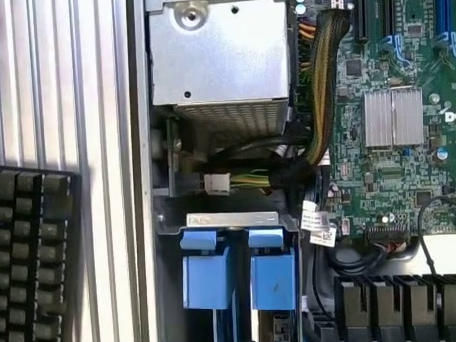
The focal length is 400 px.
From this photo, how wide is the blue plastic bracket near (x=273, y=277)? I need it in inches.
0.8 inches

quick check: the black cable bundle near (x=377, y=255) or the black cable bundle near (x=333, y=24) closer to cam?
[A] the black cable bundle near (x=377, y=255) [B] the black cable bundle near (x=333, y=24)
B

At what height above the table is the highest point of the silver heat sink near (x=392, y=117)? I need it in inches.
1.0 inches

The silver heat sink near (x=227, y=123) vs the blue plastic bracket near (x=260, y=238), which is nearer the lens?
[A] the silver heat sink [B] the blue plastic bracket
B

